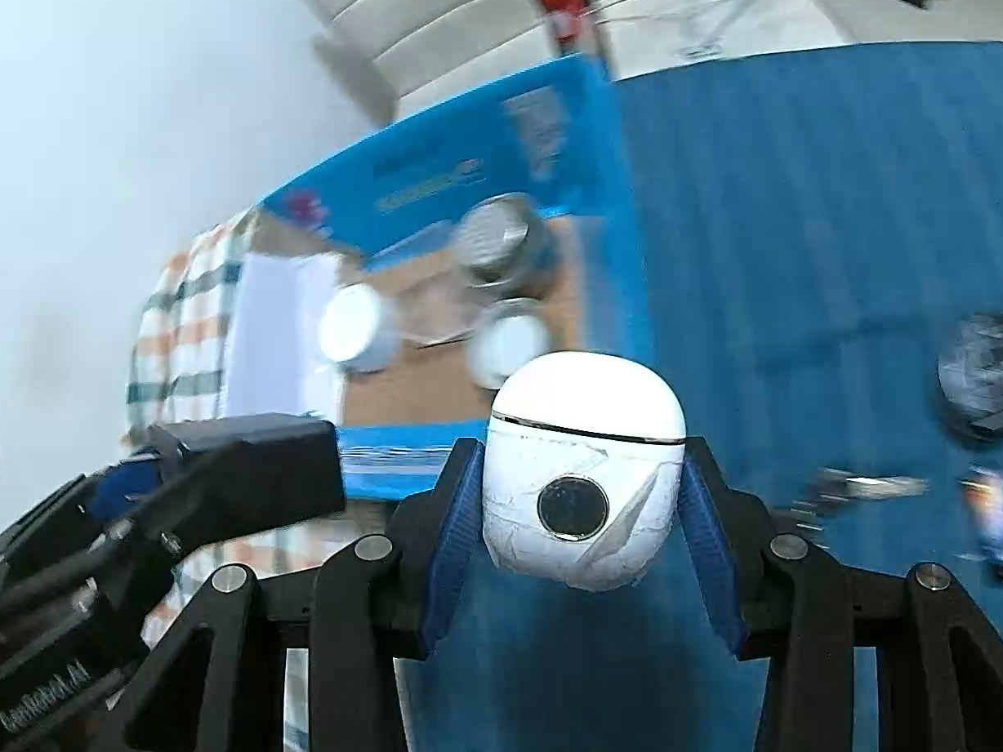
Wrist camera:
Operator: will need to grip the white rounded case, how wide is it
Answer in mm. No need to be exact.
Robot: Roughly 45 mm.
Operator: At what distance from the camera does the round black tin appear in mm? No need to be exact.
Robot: Roughly 229 mm.
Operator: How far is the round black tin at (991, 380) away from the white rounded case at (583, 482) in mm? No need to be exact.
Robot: Roughly 280 mm.
